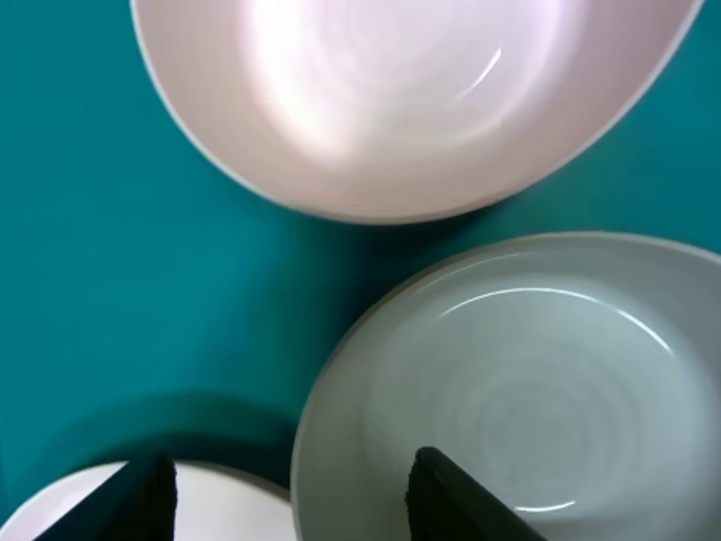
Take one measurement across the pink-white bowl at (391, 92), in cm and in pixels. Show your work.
True size ≈ 9.8 cm
Edge pixels: (168, 109), (628, 109)
Size in pixels = 628 - 168 = 460 px
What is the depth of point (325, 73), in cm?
15.2
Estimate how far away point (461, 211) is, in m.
0.110
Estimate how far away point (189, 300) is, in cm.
18.4
